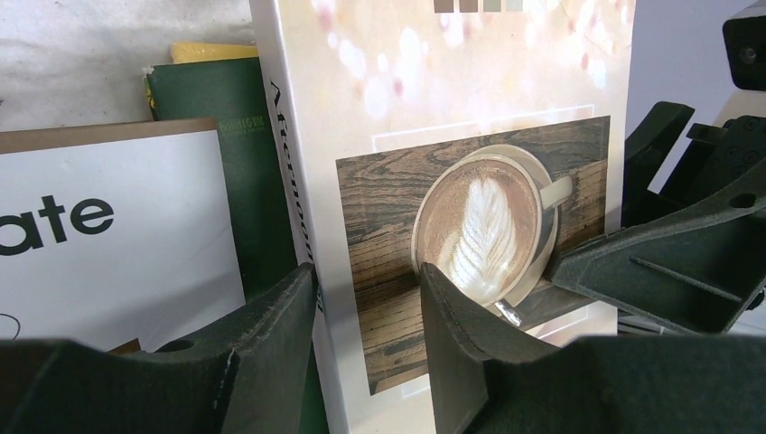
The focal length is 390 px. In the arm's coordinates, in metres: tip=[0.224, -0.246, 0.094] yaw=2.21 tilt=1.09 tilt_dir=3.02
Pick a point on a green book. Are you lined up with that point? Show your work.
Green book: at (198, 89)
Going straight down, the gripper lands at: (367, 271)
Error right in the image ≈ -0.035 m
Error up in the image ≈ 0.067 m
Image right, in the arm's axes = (cos(yaw), sin(yaw)) = (cos(2.21), sin(2.21)) = (-0.597, 0.803)
Image up, in the arm's axes = (-sin(yaw), cos(yaw)) = (-0.803, -0.597)
Move = error right × image right + error up × image up = -0.035 × (-0.597, 0.803) + 0.067 × (-0.803, -0.597) = (-0.033, -0.068) m
Target = tip + move = (0.224, -0.246) + (-0.033, -0.068) = (0.191, -0.314) m
Distance to move = √((-0.033)² + (-0.068)²) = 0.076 m
Lined up (within 0.02 m)? 0.076 ≥ 0.02, so no
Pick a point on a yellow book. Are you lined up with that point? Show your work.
Yellow book: at (187, 51)
Going straight down, the gripper lands at: (367, 271)
Error right in the image ≈ -0.027 m
Error up in the image ≈ 0.084 m
Image right, in the arm's axes = (cos(yaw), sin(yaw)) = (cos(2.21), sin(2.21)) = (-0.597, 0.803)
Image up, in the arm's axes = (-sin(yaw), cos(yaw)) = (-0.803, -0.597)
Move = error right × image right + error up × image up = -0.027 × (-0.597, 0.803) + 0.084 × (-0.803, -0.597) = (-0.051, -0.072) m
Target = tip + move = (0.224, -0.246) + (-0.051, -0.072) = (0.173, -0.318) m
Distance to move = √((-0.051)² + (-0.072)²) = 0.088 m
Lined up (within 0.02 m)? 0.088 ≥ 0.02, so no
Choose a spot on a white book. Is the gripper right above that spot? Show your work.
White book: at (407, 83)
Going straight down, the gripper lands at: (367, 271)
Error right in the image ≈ 0.004 m
Error up in the image ≈ 0.067 m
Image right, in the arm's axes = (cos(yaw), sin(yaw)) = (cos(2.21), sin(2.21)) = (-0.597, 0.803)
Image up, in the arm's axes = (-sin(yaw), cos(yaw)) = (-0.803, -0.597)
Move = error right × image right + error up × image up = 0.004 × (-0.597, 0.803) + 0.067 × (-0.803, -0.597) = (-0.056, -0.037) m
Target = tip + move = (0.224, -0.246) + (-0.056, -0.037) = (0.168, -0.283) m
Distance to move = √((-0.056)² + (-0.037)²) = 0.067 m
Lined up (within 0.02 m)? 0.067 ≥ 0.02, so no
